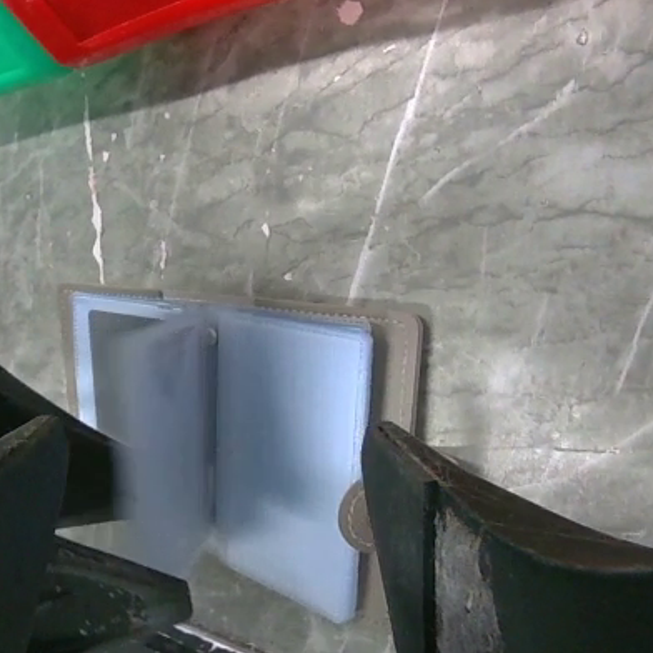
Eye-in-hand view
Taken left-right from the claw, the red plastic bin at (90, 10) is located 1.5 inches to the left.
